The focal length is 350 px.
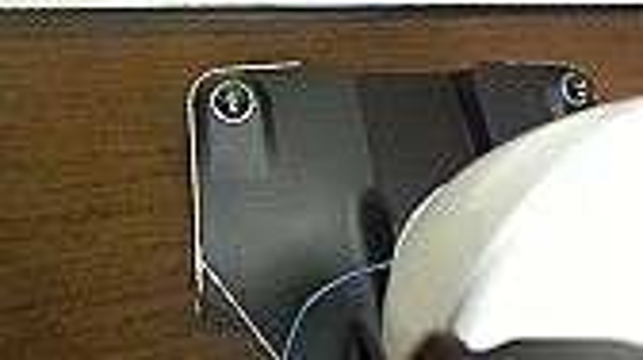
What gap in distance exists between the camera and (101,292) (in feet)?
1.954

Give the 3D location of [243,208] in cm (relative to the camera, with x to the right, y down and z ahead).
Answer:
(-9.5, 3.5, 42.2)

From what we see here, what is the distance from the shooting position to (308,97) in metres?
0.477

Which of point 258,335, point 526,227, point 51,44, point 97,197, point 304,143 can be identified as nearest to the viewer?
point 526,227

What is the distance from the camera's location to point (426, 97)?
1.881 feet

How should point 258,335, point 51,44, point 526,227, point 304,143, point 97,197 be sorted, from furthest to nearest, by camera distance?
point 51,44 > point 97,197 > point 304,143 > point 258,335 > point 526,227

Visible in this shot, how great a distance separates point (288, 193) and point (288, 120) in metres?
0.099

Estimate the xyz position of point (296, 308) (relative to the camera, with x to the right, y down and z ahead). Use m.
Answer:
(-0.028, 0.147, 0.397)

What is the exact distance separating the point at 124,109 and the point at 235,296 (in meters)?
0.350

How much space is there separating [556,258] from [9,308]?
2.423 feet

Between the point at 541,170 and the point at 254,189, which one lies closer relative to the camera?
the point at 541,170

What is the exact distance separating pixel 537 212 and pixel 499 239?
1.6cm

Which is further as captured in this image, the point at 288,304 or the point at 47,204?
the point at 47,204

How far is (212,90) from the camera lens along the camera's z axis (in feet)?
1.456

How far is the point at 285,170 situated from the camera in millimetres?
444

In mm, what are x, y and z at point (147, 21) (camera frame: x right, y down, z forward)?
(-355, -324, 707)

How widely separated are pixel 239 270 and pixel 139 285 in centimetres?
25.3

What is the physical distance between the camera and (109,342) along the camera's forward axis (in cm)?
59.3

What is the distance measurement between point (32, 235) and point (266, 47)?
0.534 meters

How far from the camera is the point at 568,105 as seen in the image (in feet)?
1.866

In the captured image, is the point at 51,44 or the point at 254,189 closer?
the point at 254,189

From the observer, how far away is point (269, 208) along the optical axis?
42.7cm

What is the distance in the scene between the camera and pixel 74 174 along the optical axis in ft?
1.850
